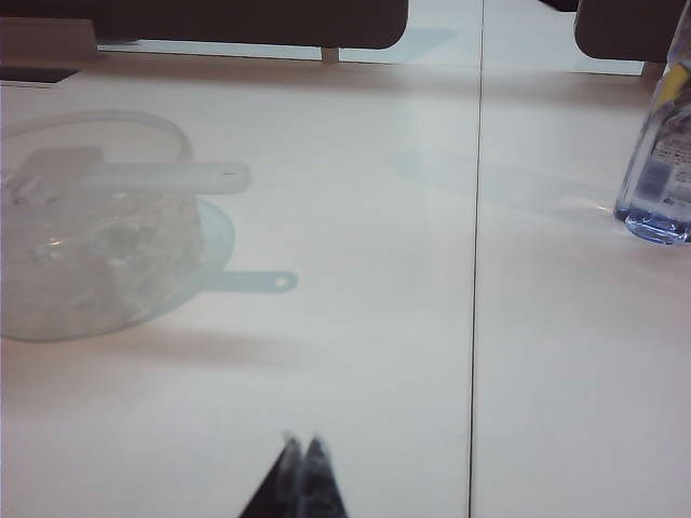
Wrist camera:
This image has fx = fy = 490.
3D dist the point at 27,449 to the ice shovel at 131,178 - 0.142 m
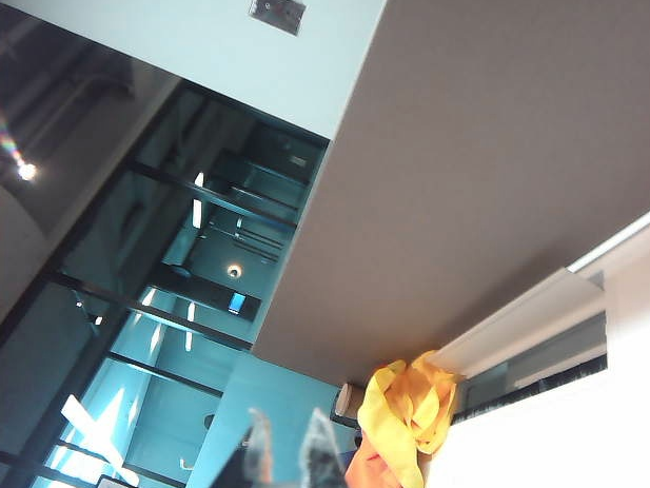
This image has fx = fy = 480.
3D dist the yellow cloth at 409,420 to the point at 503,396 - 0.224 m
